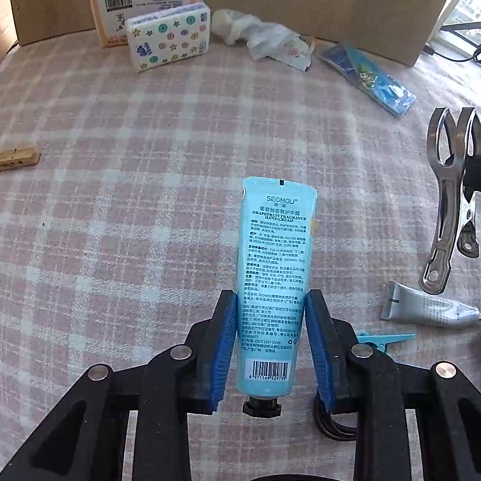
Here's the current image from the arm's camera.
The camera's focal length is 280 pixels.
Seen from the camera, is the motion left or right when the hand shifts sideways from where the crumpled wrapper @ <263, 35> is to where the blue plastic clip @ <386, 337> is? Right.
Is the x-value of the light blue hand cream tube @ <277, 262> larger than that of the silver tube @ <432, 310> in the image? No.
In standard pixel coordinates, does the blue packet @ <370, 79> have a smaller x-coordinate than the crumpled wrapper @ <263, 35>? No.
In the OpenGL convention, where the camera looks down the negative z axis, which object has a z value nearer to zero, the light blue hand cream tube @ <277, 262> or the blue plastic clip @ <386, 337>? The light blue hand cream tube.
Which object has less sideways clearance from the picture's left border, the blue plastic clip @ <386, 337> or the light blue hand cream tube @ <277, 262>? The light blue hand cream tube.
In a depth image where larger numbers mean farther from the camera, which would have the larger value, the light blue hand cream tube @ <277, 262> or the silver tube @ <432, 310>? The silver tube.
